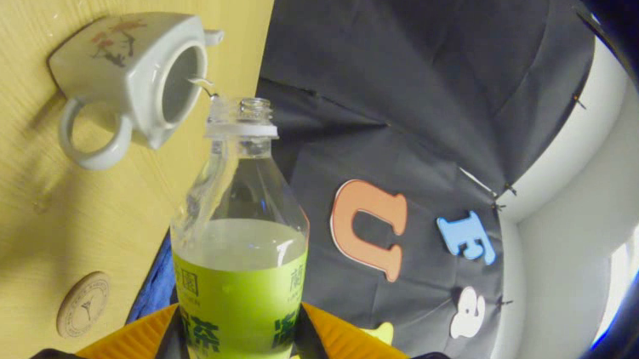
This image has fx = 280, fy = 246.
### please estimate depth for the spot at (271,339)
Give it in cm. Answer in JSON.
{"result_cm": 9.7}

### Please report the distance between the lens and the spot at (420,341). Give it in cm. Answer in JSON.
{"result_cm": 72.1}

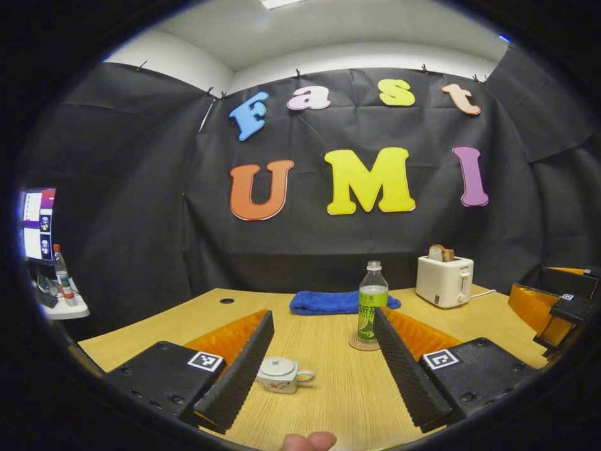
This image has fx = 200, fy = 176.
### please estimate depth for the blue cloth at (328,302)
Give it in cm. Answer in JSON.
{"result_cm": 56.8}

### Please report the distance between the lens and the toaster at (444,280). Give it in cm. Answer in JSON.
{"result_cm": 40.5}

